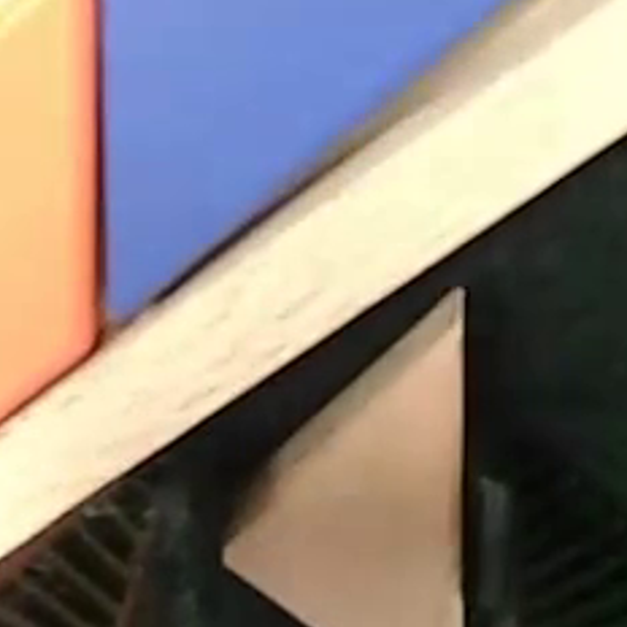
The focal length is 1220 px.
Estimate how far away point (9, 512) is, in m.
0.117
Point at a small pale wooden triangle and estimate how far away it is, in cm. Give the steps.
Position in the image: (347, 539)
Edges: (244, 513), (460, 513)
Span in pixels = 460 - 244 = 216 px
Physical span ~ 2.0 cm
Depth = focal length * physical span / span in pixels = 1220 * 2.0 / 216 = 11.3 cm
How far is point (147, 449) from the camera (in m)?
0.114
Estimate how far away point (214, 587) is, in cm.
12.8
